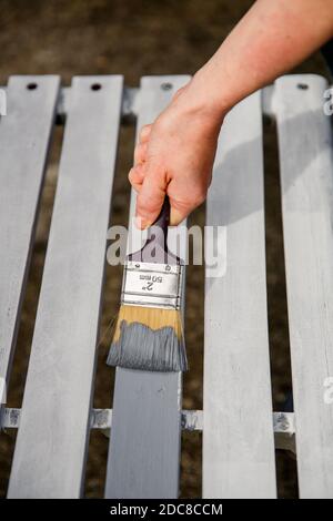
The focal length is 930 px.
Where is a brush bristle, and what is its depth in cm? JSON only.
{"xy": [149, 339], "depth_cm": 77.1}
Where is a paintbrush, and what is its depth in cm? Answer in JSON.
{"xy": [151, 306], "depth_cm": 78.5}
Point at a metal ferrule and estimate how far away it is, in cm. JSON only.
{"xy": [152, 285], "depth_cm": 78.9}
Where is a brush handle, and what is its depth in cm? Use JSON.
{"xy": [157, 241], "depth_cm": 79.8}
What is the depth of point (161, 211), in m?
0.805
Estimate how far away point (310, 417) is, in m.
0.749
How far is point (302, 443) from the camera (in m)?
0.739
